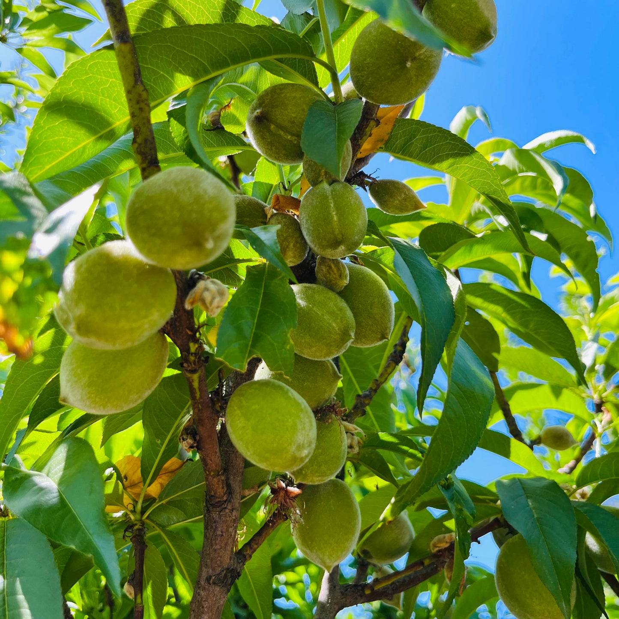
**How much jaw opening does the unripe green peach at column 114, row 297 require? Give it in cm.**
Best guess: 3.6 centimetres.

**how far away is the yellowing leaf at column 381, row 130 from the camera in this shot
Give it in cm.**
36.5 centimetres, roughly.

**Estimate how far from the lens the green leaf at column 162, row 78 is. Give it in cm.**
Roughly 32.6 centimetres.

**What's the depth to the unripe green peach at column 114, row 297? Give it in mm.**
Its depth is about 267 millimetres.

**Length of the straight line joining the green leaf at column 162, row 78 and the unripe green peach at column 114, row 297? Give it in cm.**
Roughly 9.9 centimetres in a straight line.

